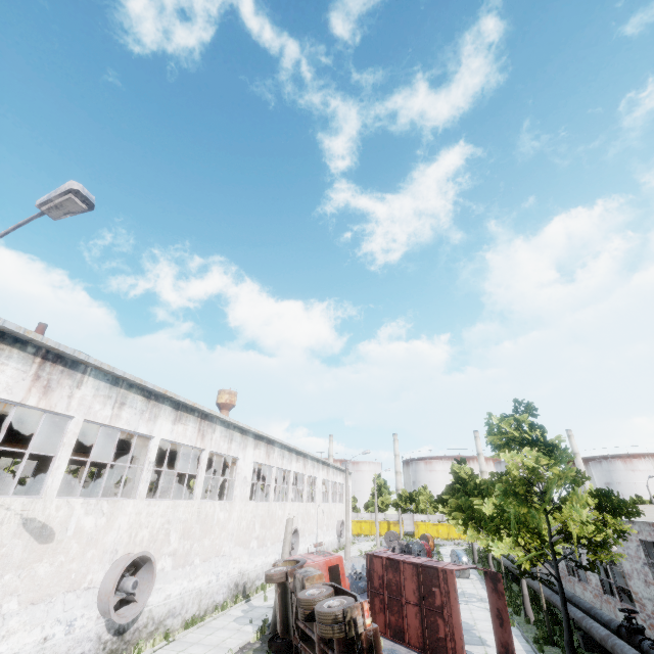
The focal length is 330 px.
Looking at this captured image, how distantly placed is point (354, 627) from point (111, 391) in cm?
1201

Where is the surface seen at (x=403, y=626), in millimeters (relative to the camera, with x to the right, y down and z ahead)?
(3378, 13306, 14508)

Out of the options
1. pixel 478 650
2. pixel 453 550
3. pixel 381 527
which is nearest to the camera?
pixel 478 650

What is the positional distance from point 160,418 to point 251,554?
43.3 ft

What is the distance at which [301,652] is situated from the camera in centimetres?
1220

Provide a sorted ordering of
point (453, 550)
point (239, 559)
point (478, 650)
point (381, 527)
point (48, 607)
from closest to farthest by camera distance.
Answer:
point (48, 607) < point (478, 650) < point (239, 559) < point (453, 550) < point (381, 527)

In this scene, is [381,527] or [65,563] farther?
[381,527]

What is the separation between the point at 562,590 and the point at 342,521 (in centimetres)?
3600

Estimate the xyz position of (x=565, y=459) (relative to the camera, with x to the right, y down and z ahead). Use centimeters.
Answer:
(1079, 598, 1479)

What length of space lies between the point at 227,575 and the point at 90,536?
10.7 metres

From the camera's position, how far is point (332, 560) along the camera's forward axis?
50.5 ft

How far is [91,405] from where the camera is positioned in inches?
494

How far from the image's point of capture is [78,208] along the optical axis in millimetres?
5840

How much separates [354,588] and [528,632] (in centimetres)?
1060

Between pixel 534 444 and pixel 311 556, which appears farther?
pixel 311 556

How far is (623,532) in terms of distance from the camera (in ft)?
39.5

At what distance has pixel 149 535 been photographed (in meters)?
14.5

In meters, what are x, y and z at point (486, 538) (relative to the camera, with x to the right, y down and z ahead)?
(9.75, 12.87, 19.94)

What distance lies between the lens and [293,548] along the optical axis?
2822 centimetres

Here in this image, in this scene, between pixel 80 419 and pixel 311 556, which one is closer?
pixel 80 419

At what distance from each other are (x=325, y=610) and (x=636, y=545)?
619 inches

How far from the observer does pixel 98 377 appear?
1296 centimetres

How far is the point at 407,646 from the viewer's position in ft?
46.1
